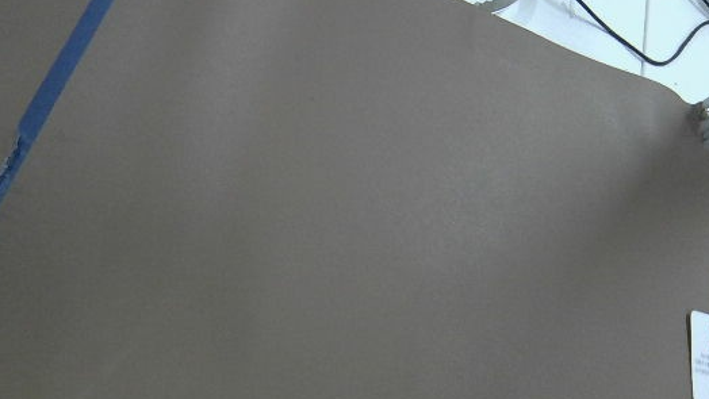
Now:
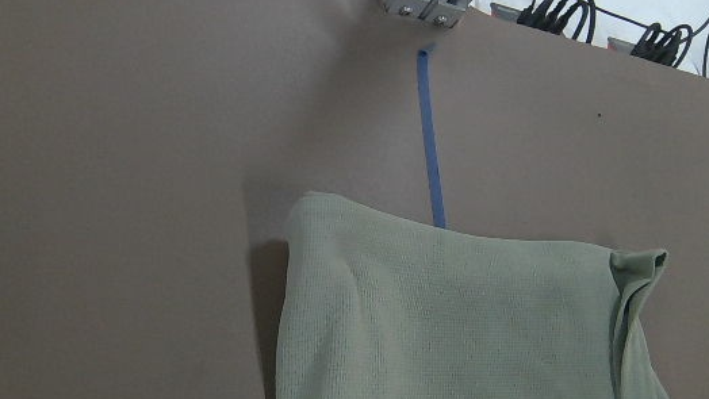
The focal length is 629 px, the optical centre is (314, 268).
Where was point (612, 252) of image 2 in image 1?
out of view
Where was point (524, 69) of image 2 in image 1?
out of view
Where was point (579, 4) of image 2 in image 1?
out of view
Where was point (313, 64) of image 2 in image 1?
[607, 186]
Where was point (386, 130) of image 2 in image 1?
[681, 282]
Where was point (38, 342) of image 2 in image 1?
out of view
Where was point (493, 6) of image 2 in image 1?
out of view
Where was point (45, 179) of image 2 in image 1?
[294, 255]
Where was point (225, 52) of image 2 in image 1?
[511, 153]
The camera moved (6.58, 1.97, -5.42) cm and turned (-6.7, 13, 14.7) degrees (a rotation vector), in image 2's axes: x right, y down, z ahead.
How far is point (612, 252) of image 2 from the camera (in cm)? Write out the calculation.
Same point in image 1: out of view, so can't triangulate
Depth ≈ 51.2 cm
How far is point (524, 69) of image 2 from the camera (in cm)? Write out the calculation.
Same point in image 1: out of view, so can't triangulate
Depth ≈ 54.2 cm
